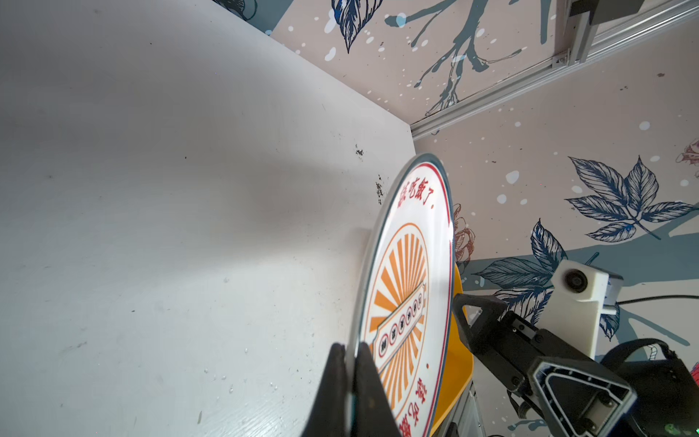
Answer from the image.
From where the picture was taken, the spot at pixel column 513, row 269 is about 67.9 centimetres away.
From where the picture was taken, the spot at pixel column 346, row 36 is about 43.1 centimetres away.
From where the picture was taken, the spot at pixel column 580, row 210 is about 59.0 centimetres away.
